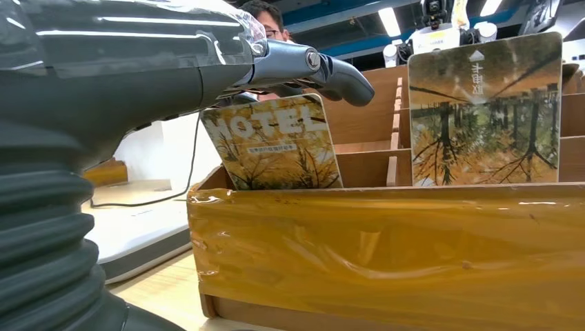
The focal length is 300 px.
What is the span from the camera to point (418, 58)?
127mm

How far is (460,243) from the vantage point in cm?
10.5

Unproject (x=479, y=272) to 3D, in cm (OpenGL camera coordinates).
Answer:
(6.6, -3.7, -10.4)

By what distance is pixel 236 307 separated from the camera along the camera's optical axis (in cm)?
15.2

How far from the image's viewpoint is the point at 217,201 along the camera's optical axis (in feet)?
0.465

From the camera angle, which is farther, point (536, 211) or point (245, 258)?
point (245, 258)

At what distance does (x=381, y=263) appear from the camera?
116mm

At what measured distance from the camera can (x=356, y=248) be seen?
11.9cm

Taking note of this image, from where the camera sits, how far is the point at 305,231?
0.127 meters

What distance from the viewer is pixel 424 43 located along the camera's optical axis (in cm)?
173.8

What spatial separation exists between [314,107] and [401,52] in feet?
6.534

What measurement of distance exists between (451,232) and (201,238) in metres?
0.112

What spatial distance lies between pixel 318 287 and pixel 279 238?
0.027 meters

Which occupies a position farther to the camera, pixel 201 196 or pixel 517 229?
pixel 201 196

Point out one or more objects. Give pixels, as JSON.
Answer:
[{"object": "yellow HOTEL card", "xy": [275, 145]}]

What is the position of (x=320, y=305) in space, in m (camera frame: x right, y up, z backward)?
(0.011, -0.061, -0.130)
